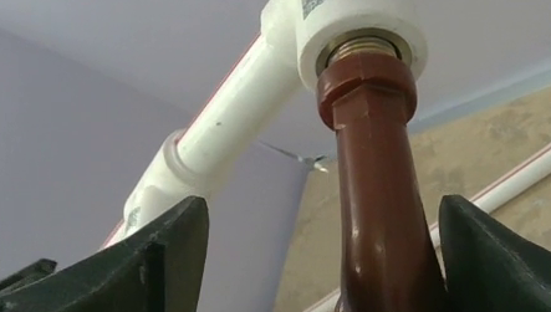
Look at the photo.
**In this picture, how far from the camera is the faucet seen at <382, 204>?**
Depth: 11.9 cm.

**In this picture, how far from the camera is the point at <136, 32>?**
Depth: 77.9 cm.

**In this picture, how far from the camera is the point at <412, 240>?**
Depth: 11.6 cm.

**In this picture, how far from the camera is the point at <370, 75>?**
Depth: 13.5 cm.

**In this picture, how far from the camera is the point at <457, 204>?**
Depth: 13.1 cm.

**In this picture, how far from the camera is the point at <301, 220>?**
Depth: 101.7 cm.

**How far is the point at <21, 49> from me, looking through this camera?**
Depth: 91.2 cm.

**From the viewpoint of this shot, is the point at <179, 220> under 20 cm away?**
Yep

